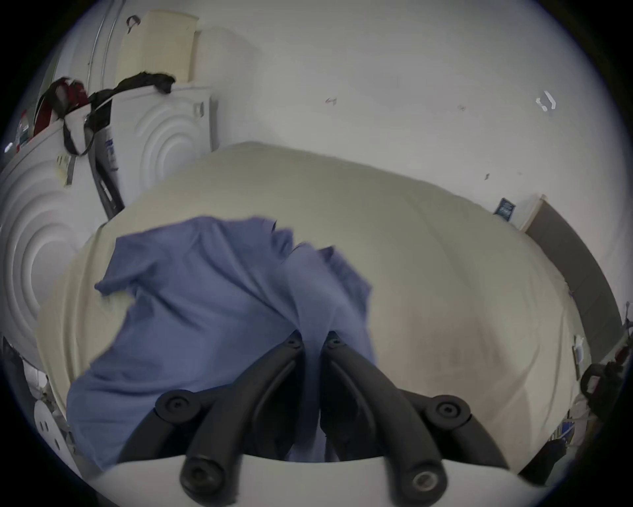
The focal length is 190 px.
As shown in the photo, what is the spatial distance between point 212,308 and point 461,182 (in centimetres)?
121.6

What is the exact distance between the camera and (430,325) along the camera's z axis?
22.8 cm

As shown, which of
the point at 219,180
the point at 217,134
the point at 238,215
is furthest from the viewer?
the point at 217,134

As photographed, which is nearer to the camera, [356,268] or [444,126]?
[356,268]

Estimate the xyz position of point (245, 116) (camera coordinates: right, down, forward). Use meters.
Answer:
(-0.372, -0.716, 0.750)

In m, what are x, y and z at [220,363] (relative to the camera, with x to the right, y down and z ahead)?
(-0.098, 0.111, 0.153)

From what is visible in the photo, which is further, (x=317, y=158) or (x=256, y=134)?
(x=256, y=134)

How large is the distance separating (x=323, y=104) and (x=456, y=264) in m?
0.85

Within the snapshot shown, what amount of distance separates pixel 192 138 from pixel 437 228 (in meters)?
1.02

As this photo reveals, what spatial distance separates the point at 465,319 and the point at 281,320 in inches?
11.72

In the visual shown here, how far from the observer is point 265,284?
0.730 ft

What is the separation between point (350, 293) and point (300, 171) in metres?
0.44

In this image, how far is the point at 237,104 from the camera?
0.70m

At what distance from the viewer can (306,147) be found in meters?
0.84

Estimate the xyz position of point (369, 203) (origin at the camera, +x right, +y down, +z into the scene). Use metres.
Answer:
(0.134, -0.130, 0.456)

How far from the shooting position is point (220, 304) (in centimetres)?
19.8

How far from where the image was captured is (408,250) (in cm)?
34.3

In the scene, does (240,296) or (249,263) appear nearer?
(240,296)

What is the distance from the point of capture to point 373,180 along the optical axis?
606mm

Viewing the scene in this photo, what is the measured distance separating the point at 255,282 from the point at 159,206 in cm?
33.1

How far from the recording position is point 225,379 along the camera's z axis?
0.466 feet

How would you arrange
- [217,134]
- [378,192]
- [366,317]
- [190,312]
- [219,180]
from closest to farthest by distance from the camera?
[190,312] → [366,317] → [219,180] → [378,192] → [217,134]

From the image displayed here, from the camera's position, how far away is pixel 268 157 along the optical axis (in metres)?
0.60
